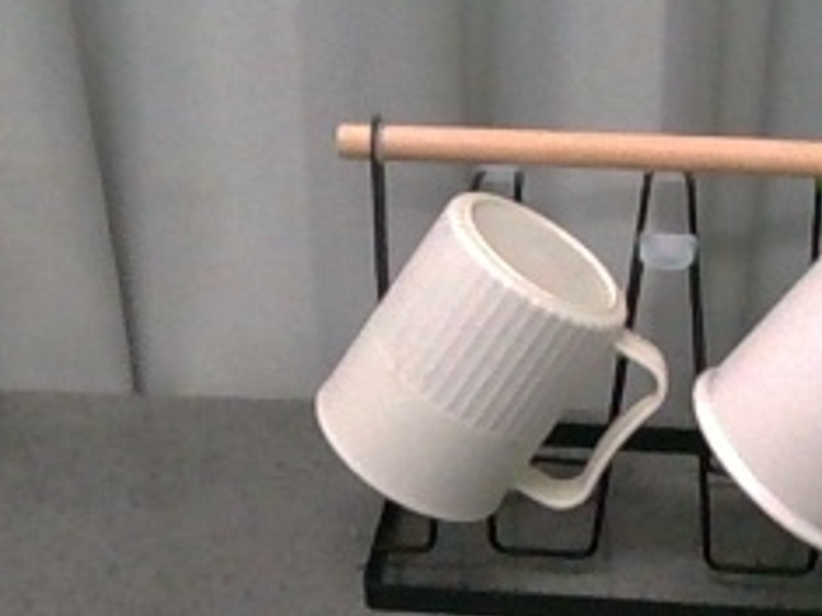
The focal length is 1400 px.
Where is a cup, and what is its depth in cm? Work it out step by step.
Pixel: (494, 330)
Endpoints: (400, 504), (590, 257)
Size in pixels = √((590 − 400)² + (504 − 257)²) = 312 px
Actual size ≈ 11.3 cm
Depth = focal length × actual size / size in pixels = 1400 × 11.3 / 312 = 50.7 cm
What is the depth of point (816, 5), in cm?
62.3
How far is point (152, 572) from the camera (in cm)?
57.6
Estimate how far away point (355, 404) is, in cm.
50.1
